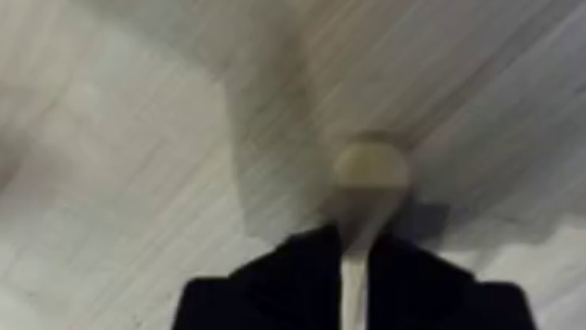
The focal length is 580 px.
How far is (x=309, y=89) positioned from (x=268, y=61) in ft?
0.047

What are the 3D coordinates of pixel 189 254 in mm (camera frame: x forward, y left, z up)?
(218, 38, -33)

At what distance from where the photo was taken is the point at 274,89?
17.3 cm

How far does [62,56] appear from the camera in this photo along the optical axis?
6.95 inches

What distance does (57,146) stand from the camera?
19.6 centimetres

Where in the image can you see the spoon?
(366, 243)

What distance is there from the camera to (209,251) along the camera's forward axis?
0.216 metres

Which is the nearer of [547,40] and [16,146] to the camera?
[547,40]

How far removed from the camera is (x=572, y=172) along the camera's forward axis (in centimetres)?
17.6

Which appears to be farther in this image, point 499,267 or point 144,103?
point 499,267

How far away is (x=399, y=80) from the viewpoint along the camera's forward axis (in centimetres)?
16.6

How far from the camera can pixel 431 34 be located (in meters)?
0.157

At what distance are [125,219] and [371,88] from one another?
0.101 meters

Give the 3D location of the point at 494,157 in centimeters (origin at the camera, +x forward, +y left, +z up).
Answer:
(17.7, -6.3, 0.2)

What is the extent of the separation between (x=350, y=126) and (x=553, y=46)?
0.061 m

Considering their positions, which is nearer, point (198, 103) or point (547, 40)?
point (547, 40)

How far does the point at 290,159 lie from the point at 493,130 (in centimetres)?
6.4

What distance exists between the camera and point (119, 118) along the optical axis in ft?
0.611
